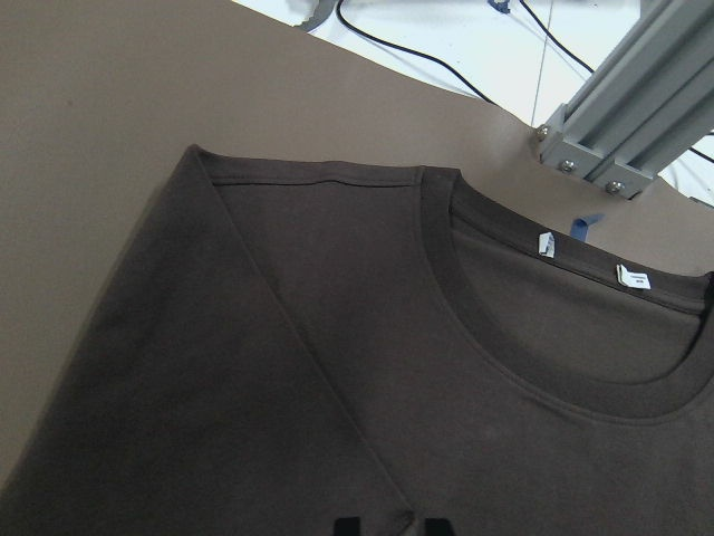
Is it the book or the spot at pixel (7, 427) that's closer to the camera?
not in view
Do you see an aluminium post anywhere? Reply YES or NO.
YES
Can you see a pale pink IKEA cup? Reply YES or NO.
NO
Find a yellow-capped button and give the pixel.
not found
